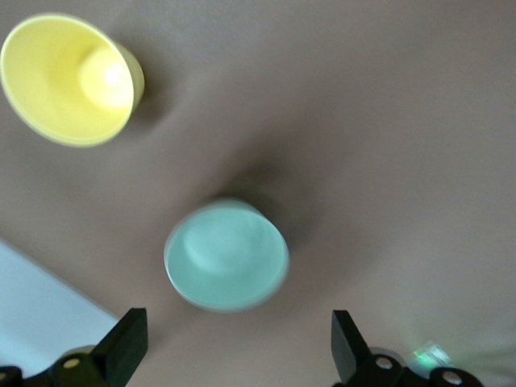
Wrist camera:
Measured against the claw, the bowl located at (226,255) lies left.
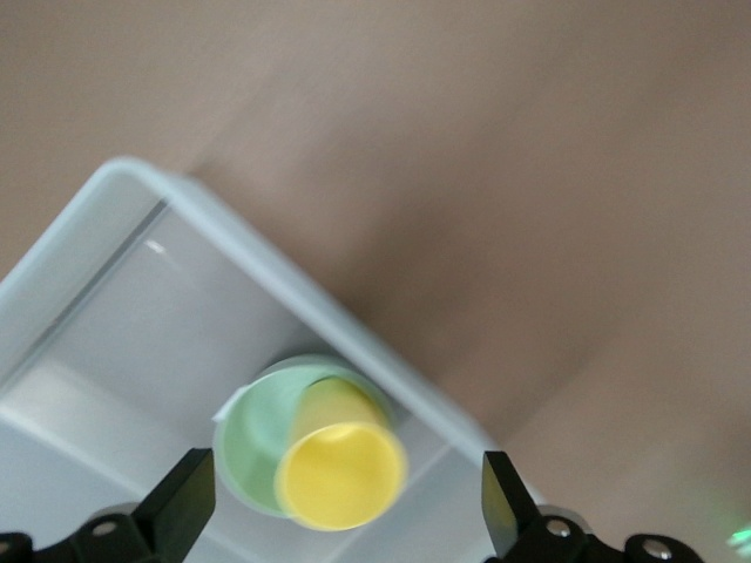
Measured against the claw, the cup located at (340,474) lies left.
